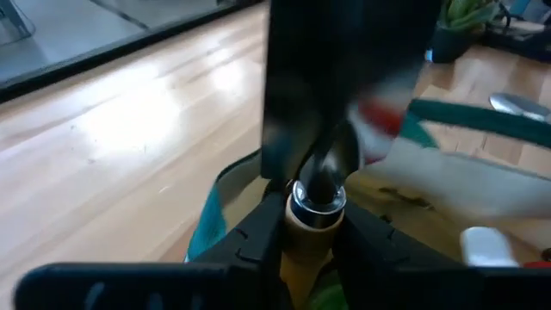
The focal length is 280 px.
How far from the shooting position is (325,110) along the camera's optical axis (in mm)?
68

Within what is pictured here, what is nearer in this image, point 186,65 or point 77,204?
point 77,204

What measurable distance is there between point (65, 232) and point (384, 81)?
29.5cm

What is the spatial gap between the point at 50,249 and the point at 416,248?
0.29m

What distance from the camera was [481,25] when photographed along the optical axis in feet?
1.40

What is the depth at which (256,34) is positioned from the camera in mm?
499

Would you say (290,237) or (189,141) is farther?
(189,141)

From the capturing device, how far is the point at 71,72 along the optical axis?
1.337 feet

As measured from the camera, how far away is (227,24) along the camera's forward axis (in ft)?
1.74

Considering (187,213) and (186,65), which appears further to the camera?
(186,65)

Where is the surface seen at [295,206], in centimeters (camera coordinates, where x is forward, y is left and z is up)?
(8.0, -0.5, -1.4)

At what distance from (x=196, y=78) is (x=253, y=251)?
15.24 inches

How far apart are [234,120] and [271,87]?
0.943 feet

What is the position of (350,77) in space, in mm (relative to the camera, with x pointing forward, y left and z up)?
(63, -17, 18)

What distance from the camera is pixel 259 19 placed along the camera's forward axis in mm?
547

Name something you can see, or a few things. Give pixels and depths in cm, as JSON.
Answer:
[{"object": "wooden-handled trowel", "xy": [314, 219], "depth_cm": 7.9}, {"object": "metal ferrule", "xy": [318, 200], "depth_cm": 7.9}]

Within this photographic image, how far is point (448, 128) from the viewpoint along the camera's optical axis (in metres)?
0.33

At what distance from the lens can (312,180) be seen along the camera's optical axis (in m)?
0.08
